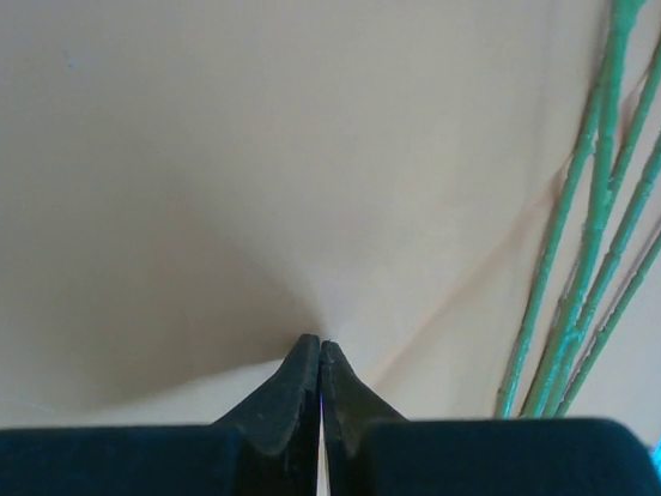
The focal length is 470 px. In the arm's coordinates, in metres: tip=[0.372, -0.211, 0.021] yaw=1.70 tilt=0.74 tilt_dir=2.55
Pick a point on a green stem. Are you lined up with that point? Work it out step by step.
Green stem: pixel (602, 334)
Spot straight below the gripper: (306, 338)
Gap right in the picture ≈ 0.180 m
Gap up in the picture ≈ -0.041 m
Picture right, in the arm's axes = (cos(yaw), sin(yaw)) = (cos(1.70), sin(1.70)) = (-0.129, 0.992)
Picture up, in the arm's axes = (-sin(yaw), cos(yaw)) = (-0.992, -0.129)
Move = gap right · picture right + gap up · picture up = 0.180 · (-0.129, 0.992) + (-0.041) · (-0.992, -0.129) = (0.017, 0.184) m
Target = tip + move = (0.372, -0.211) + (0.017, 0.184) = (0.389, -0.027) m
Length of the move = √(0.017² + 0.184²) = 0.185 m
Lined up (within 0.02 m)? 0.185 ≥ 0.02, so no
